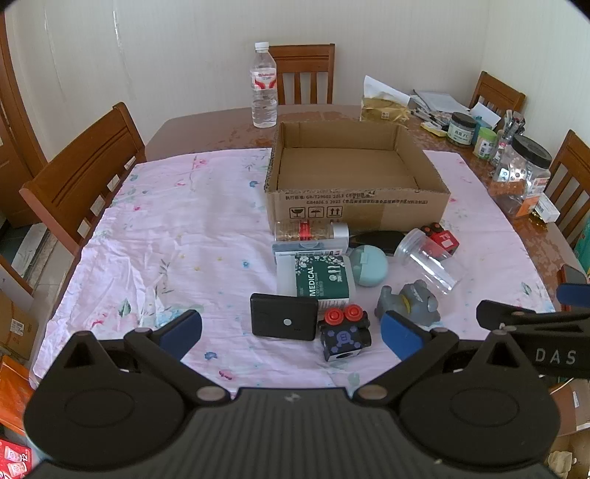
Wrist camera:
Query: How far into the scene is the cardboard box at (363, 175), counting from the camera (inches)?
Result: About 18.1 inches from the camera.
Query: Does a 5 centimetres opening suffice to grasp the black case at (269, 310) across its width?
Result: no
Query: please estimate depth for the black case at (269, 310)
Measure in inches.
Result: Maybe 10.5 inches.
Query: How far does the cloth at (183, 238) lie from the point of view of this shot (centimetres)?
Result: Close to 38.2 centimetres.
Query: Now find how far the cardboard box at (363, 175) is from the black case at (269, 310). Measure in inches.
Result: That's roughly 12.1 inches.
